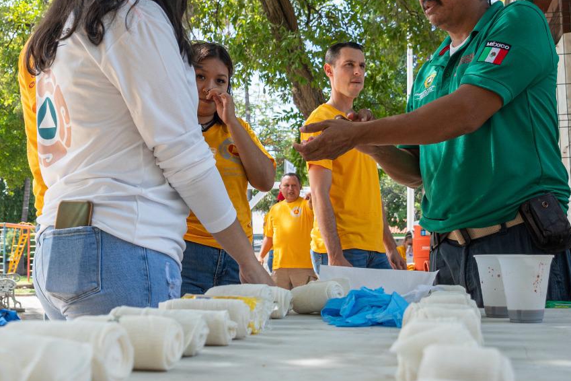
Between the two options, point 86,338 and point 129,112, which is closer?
point 86,338

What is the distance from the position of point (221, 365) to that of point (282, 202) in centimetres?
672

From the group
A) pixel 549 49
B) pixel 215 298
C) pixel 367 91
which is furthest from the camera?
pixel 367 91

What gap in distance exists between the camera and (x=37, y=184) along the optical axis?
2324mm

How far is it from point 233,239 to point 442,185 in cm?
110

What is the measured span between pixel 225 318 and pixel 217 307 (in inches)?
6.0

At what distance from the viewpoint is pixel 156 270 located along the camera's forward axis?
2.00m

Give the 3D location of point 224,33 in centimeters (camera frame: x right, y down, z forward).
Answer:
(-83, -211, 1021)

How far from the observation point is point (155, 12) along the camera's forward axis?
6.49 ft

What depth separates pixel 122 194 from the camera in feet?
6.32

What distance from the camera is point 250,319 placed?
1813 millimetres

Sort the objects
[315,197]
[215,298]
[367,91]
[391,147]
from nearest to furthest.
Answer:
[215,298]
[391,147]
[315,197]
[367,91]

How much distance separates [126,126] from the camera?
6.47ft

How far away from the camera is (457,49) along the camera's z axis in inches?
120

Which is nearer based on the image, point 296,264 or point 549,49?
point 549,49

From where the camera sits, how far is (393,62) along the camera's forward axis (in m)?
9.64

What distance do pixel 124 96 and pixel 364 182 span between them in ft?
10.3

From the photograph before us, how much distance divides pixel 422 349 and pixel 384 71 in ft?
29.7

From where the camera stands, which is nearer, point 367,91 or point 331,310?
point 331,310

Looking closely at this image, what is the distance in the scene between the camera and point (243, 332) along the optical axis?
1741mm

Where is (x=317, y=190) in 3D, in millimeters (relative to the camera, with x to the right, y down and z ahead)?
(181, -2, 4486)

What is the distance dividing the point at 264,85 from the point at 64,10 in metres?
7.77

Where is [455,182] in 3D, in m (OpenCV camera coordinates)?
(0.62, -0.03, 2.88)
